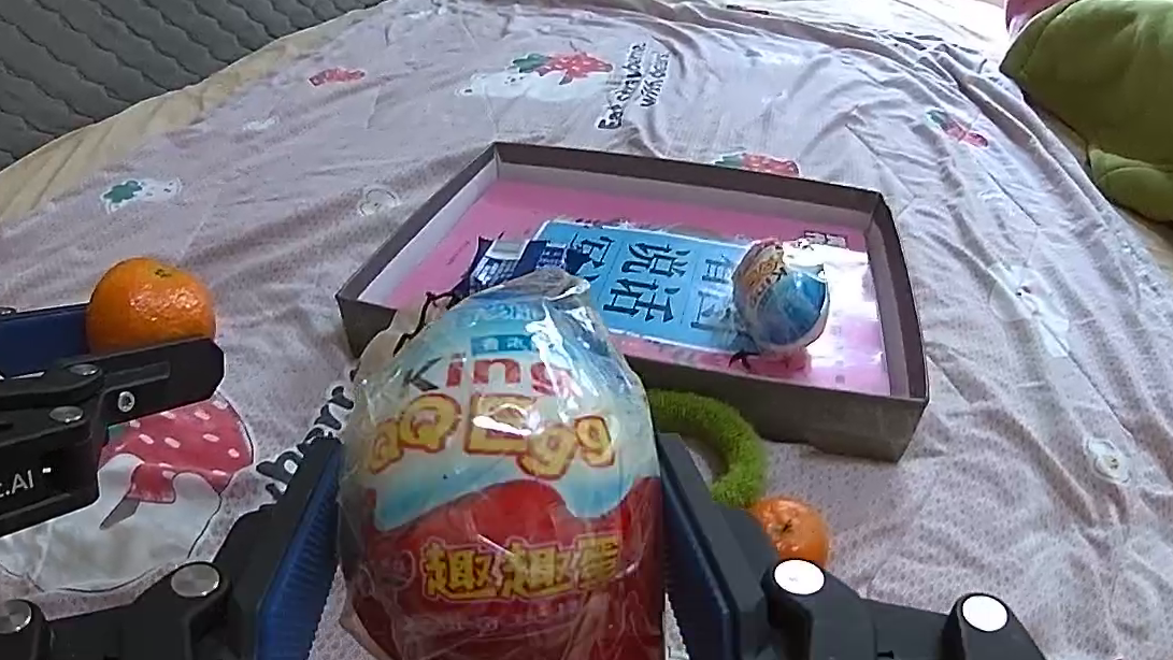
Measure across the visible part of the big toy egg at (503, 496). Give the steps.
Real size ≈ 5.0 cm
Edges: (341, 503), (662, 491)
Size in the image = √((662 − 341)² + (503 − 491)²) = 321 px
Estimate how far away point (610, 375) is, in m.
0.105
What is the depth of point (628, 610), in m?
0.086
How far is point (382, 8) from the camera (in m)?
1.038
